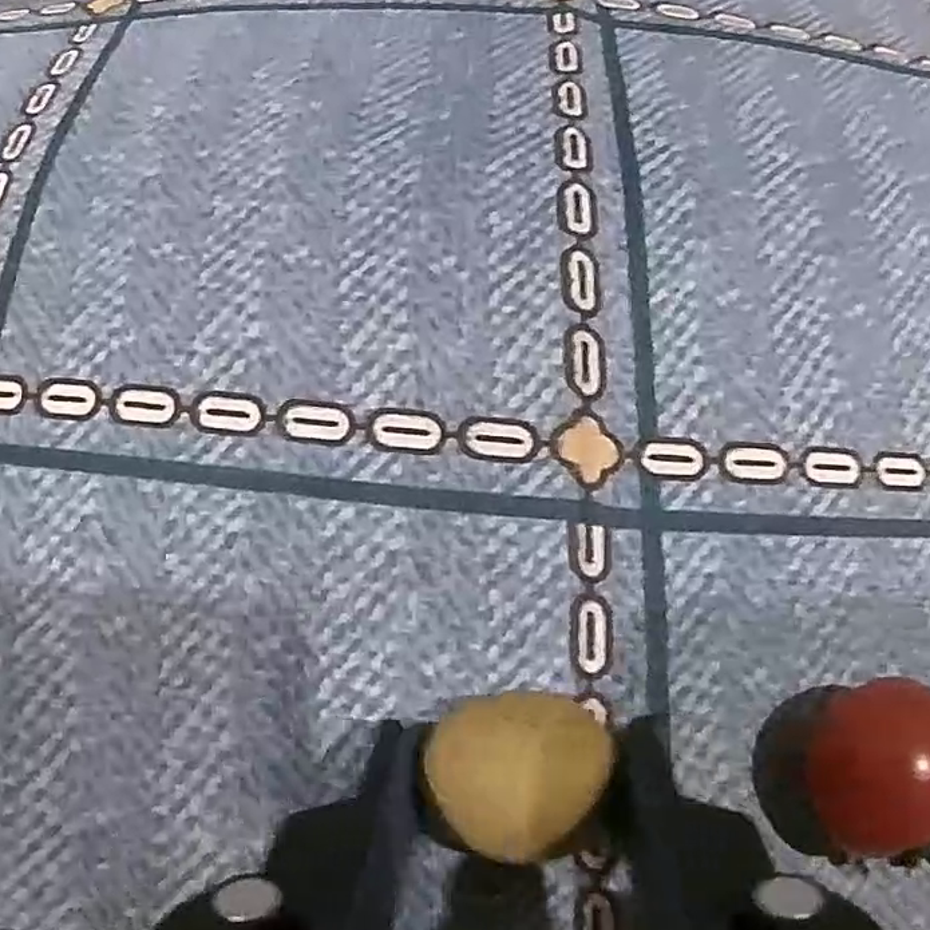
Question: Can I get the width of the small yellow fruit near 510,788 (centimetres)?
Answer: 2.7 cm

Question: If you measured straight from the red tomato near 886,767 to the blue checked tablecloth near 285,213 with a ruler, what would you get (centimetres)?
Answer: 14.7 cm

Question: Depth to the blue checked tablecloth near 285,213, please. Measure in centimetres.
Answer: 15.0 cm

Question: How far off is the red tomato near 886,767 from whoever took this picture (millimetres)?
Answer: 114 mm

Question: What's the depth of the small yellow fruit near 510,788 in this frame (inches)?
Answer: 4.3 in

